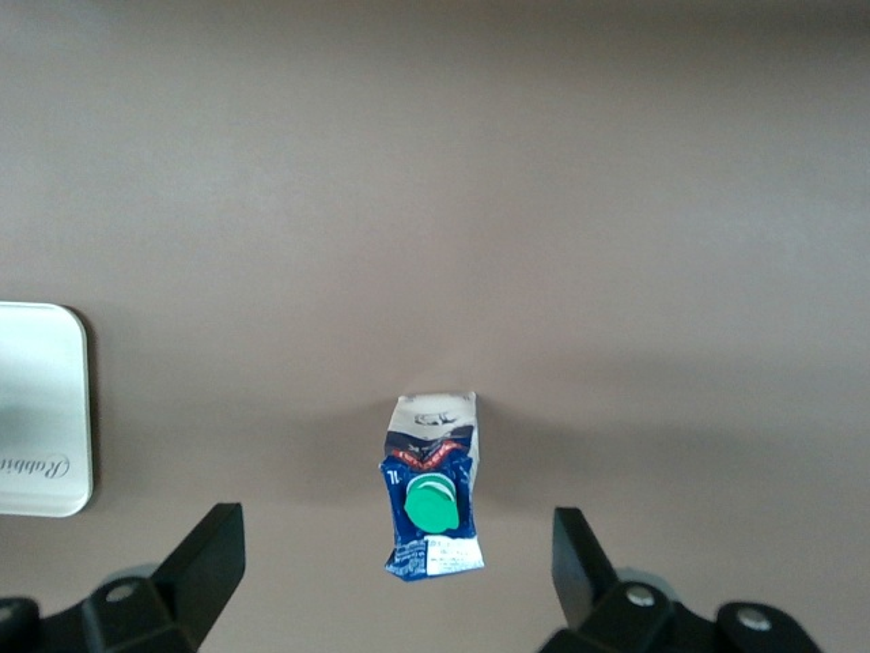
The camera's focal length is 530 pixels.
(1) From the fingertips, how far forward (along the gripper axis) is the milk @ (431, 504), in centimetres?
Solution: 16.0 centimetres
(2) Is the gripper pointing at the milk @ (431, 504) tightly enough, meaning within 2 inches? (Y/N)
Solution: N
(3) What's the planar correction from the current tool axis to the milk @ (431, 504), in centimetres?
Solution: right by 0.8 centimetres, down by 7.0 centimetres
